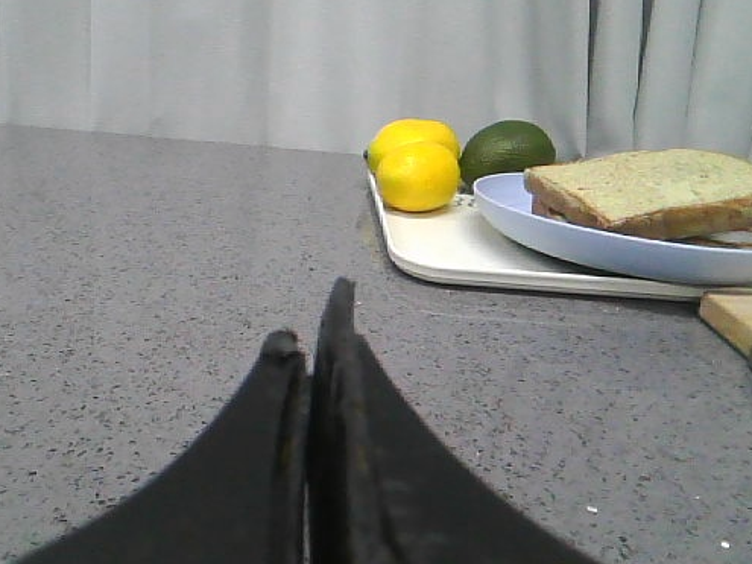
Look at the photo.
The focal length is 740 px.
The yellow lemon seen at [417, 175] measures 6.7 cm across.
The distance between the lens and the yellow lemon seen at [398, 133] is 63.3 cm.
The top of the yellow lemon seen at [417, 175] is 5.0 cm above the work surface.
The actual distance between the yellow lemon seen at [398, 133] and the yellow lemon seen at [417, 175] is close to 7.6 cm.
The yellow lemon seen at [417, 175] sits 56.9 cm from the camera.
